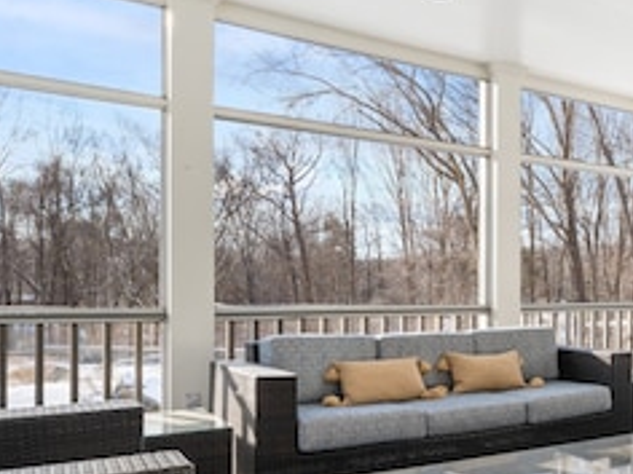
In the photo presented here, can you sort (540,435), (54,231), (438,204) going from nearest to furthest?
(540,435), (54,231), (438,204)

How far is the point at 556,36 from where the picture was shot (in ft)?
16.5

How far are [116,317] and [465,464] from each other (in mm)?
2486

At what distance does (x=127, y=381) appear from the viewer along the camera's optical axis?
4.75 meters

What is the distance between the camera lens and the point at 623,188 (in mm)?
6471

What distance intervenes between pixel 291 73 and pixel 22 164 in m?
1.70

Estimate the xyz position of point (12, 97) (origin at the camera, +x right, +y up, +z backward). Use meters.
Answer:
(-1.54, 0.72, -4.62)

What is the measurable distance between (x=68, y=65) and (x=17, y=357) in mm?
1639

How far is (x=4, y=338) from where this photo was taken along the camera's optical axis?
4.54 m

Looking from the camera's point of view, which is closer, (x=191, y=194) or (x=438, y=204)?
(x=191, y=194)

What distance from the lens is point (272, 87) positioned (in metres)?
5.22

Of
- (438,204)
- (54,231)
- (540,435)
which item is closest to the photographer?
(540,435)

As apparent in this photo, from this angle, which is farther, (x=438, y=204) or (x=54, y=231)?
(x=438, y=204)

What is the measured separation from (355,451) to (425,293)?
2.25m

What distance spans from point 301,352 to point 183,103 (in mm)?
1736

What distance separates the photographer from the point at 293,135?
17.3 feet

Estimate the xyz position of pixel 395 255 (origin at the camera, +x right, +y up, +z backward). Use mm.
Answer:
(608, -146, -5475)

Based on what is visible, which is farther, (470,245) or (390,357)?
(470,245)

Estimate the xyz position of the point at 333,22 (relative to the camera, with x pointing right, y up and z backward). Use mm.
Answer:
(173, 1408, -5209)

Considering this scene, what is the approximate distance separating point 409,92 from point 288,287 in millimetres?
1717

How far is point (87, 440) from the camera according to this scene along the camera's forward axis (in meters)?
2.83

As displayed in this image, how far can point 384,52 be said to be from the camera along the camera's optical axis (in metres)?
5.47

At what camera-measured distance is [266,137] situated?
17.1 ft
